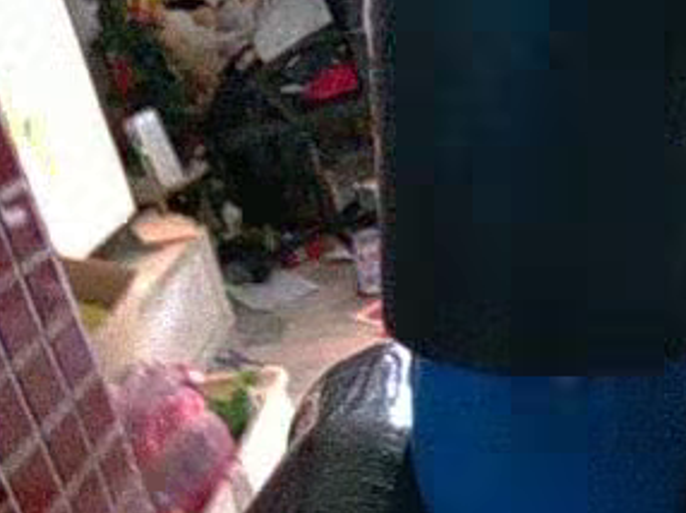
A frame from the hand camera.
**Is it the case that pixel 20,468 is closer to the camera than pixel 190,490?**
Yes

**How much distance separates the camera from pixel 320,492 in millimetres? No need to be exact.**
It's 62 mm away.

**please estimate depth for pixel 488,128
Measure in millimetres. No need to be exact.**
That's 57 mm.

**What's the z-distance of pixel 384,485 from the camera in millimetres? No need to be exact.**
63 mm from the camera.

**Say how far pixel 488,128 is from pixel 190,490. Measure in millimetres. No need to be exact.**
~990 mm

**Please report the distance between the lens and pixel 483,454. Measure in millimetres. No need to be exact.**
Close to 62 mm.

**What's the camera's distance to pixel 521,483 in millimetres? No need to be exact.**
Roughly 62 mm from the viewpoint.

**How far is pixel 483,454 to pixel 20,468 in millimetres? No need to be exact.**
625 mm

